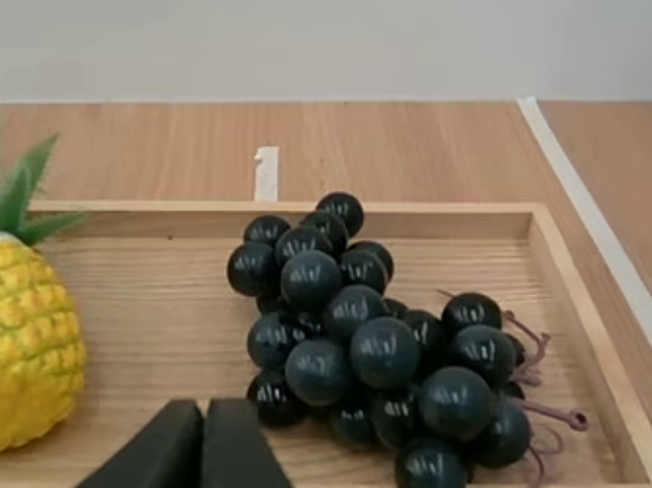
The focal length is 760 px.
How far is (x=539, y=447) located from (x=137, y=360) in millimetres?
150

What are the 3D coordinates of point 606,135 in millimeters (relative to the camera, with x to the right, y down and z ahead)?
(168, -66, 461)

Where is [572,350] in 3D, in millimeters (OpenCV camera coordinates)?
(96, 41, 299)

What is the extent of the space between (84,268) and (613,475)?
0.742ft

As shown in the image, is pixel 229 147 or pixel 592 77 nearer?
pixel 229 147

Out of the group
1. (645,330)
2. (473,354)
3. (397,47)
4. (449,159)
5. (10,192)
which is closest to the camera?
(473,354)

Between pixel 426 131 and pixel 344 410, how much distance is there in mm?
256

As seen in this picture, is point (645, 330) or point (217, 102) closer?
point (645, 330)

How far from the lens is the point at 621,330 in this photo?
32.3 centimetres

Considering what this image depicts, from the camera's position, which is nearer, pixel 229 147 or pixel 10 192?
pixel 10 192

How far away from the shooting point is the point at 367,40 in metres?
0.464

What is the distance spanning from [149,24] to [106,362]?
0.243 meters

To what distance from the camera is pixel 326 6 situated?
45.0cm

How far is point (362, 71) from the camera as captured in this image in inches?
18.75

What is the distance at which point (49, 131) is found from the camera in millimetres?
449

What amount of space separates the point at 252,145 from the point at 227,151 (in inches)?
0.61

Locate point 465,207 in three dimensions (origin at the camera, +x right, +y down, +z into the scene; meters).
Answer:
(0.064, -0.017, 0.351)

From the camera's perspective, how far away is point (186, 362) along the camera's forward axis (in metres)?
0.289

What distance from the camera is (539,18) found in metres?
0.461

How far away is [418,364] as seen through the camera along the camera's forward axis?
0.232 meters

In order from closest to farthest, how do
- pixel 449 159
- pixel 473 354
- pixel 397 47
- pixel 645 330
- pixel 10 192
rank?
pixel 473 354 → pixel 10 192 → pixel 645 330 → pixel 449 159 → pixel 397 47

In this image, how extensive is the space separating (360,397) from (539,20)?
0.312m

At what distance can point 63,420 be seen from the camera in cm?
26.4
